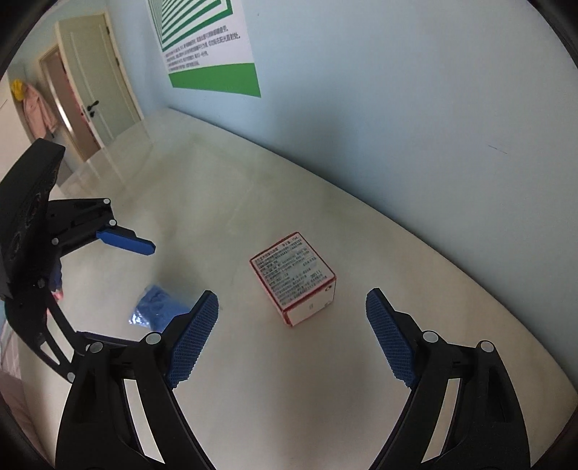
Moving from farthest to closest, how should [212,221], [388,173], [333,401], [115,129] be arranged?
[115,129]
[212,221]
[388,173]
[333,401]

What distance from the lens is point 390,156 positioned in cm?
14.0

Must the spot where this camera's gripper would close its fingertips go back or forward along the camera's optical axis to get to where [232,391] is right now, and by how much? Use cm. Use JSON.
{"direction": "back", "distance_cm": 1.9}

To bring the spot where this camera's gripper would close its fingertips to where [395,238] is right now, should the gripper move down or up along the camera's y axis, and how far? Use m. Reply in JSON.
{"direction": "up", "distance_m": 0.035}

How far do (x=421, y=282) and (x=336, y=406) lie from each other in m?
0.101

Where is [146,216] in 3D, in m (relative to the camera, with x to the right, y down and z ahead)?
(-0.172, -0.023, 0.222)

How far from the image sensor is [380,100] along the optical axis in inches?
4.57

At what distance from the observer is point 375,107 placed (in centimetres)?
12.3

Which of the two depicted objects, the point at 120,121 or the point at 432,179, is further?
the point at 120,121

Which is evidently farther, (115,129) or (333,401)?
(115,129)

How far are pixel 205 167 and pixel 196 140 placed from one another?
10.2cm

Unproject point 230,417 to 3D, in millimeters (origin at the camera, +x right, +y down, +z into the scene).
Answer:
(-38, 113, 99)

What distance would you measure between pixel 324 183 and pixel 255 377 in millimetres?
175

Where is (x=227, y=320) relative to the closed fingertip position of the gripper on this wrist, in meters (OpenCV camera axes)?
(-0.045, 0.022, 0.011)

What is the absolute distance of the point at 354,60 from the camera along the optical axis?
10.8 centimetres

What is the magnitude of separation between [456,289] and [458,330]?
1.24 inches

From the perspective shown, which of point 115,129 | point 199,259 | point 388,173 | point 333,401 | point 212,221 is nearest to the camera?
point 333,401

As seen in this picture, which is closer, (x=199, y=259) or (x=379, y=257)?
(x=379, y=257)

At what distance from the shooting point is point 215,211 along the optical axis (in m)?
0.206

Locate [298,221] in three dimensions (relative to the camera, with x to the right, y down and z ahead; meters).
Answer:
(0.006, -0.012, 0.185)

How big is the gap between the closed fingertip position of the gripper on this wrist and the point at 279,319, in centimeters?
2.2

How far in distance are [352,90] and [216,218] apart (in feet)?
0.523

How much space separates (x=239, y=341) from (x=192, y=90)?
1.435ft

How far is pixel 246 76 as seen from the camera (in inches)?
7.83

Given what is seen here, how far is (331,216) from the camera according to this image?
18.3cm

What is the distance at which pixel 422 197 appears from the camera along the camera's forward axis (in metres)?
0.137

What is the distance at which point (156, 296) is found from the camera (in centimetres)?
15.6
